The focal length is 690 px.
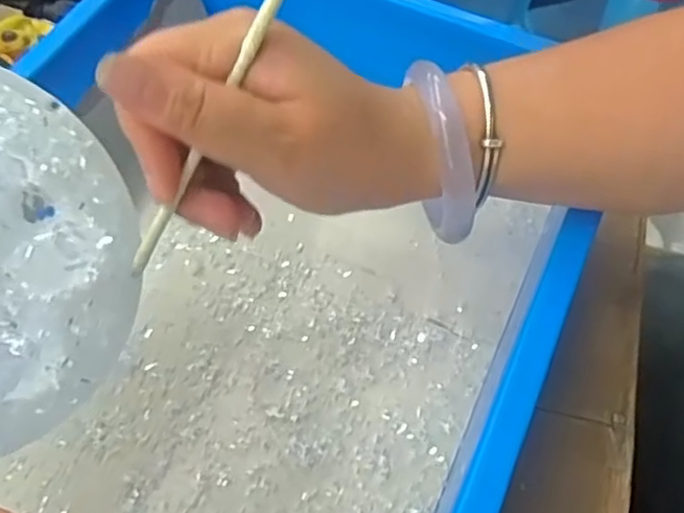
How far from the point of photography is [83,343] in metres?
0.230

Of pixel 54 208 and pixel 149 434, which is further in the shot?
pixel 149 434

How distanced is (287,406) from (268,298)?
0.196ft

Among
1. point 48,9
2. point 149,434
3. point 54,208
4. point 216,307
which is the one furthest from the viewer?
point 48,9

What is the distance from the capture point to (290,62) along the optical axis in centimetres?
20.9

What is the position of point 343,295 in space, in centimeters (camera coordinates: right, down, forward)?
(0.1, 2.0, 36.6)

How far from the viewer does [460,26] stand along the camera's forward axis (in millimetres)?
348

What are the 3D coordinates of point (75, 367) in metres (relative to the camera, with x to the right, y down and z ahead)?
(-0.086, 0.036, 0.231)

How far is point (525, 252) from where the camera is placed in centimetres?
36.6

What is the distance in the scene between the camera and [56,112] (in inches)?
8.57

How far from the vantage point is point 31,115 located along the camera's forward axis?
21.5 cm

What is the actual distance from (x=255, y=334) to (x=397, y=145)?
0.522ft

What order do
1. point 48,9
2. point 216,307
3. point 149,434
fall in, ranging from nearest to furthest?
point 149,434, point 216,307, point 48,9

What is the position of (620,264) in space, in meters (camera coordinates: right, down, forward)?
(0.151, 0.004, 0.365)

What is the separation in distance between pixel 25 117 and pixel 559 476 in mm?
269

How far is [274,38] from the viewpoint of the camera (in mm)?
209

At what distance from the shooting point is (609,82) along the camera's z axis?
0.810 ft

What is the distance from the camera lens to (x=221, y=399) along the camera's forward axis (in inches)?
13.11

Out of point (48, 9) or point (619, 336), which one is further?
point (48, 9)

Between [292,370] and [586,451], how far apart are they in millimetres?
144

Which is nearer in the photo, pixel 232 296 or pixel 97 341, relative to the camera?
pixel 97 341

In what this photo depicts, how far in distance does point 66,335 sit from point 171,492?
4.53 inches

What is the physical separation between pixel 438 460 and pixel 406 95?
170 mm
